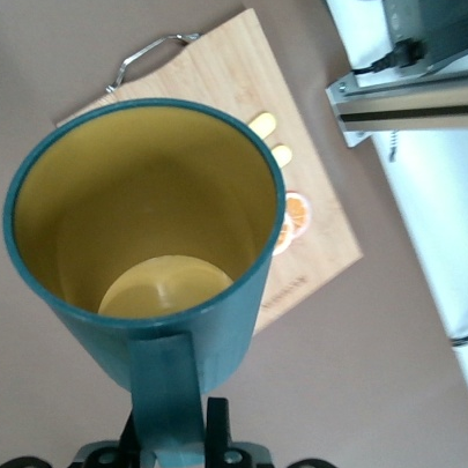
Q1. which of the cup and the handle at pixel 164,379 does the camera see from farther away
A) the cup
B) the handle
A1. A

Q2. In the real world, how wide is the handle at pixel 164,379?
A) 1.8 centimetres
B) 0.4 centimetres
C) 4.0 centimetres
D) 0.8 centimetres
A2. A

